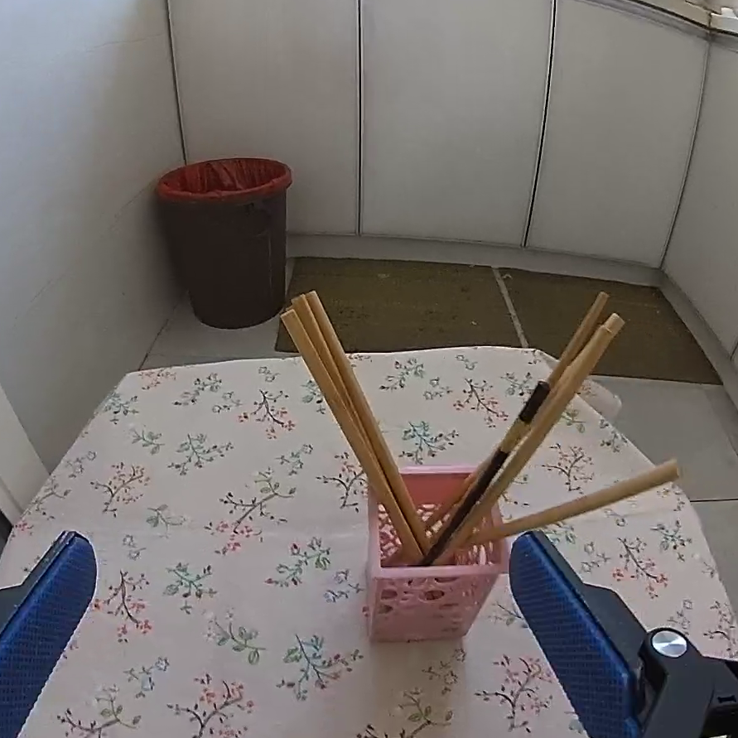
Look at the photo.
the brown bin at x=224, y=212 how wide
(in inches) I'd estimate 9.2 inches.
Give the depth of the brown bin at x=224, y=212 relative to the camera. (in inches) That's 33.5 inches.
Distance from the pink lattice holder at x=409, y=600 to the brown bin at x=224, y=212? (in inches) roughly 29.7 inches
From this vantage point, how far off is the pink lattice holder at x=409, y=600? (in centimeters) 27.2 centimeters from the camera.
